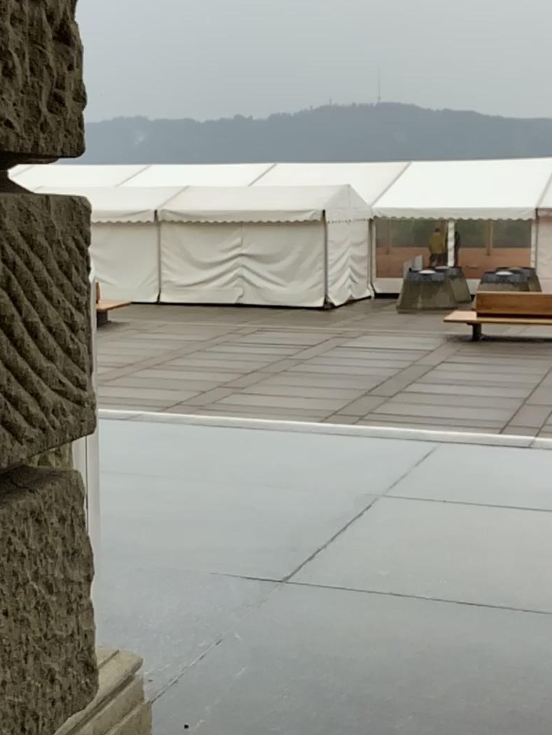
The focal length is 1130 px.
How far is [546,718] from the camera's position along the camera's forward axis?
3.08 meters

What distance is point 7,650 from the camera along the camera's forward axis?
188cm

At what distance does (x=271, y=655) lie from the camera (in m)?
3.54

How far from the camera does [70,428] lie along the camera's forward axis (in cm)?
203

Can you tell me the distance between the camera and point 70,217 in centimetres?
200

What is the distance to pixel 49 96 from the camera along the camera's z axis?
1.82m

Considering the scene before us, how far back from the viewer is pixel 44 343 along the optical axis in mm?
1913

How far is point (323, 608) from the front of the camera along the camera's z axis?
396 centimetres
